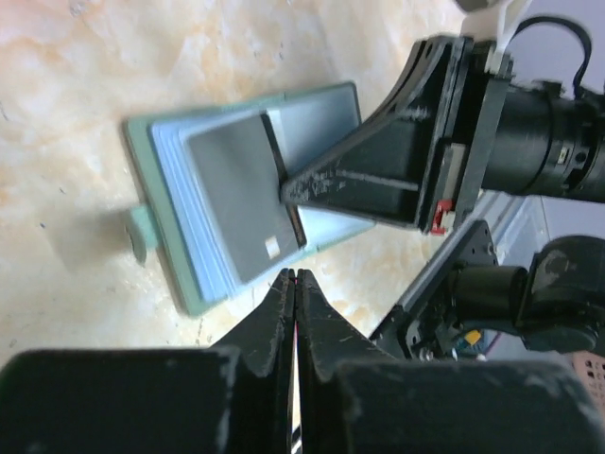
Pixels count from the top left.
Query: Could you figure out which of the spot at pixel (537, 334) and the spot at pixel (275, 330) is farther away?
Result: The spot at pixel (537, 334).
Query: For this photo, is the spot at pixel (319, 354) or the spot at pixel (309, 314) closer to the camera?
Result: The spot at pixel (319, 354).
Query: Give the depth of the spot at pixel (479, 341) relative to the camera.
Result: Approximately 43.6 centimetres.
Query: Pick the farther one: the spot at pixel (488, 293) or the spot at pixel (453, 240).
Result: The spot at pixel (453, 240).
